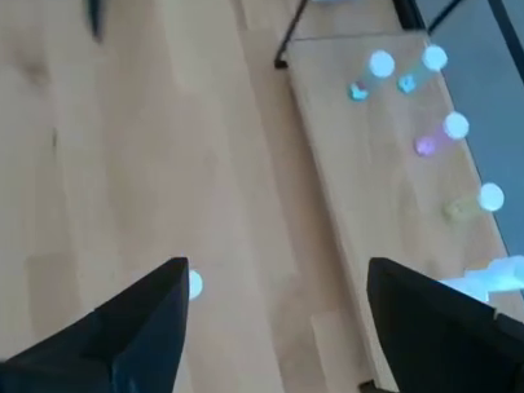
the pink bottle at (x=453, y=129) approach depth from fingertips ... 13 in
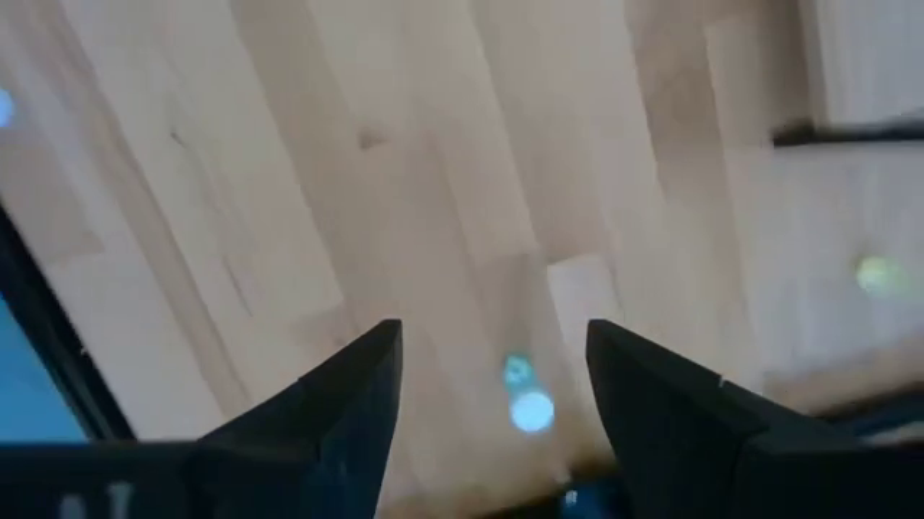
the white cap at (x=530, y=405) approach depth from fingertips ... 8 in
